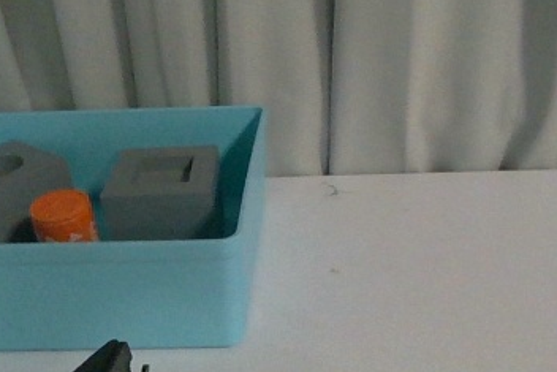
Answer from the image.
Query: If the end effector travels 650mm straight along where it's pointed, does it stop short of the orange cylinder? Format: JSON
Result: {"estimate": false}
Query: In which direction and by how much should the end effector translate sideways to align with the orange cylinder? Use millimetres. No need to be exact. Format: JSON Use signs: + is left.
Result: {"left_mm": 201}
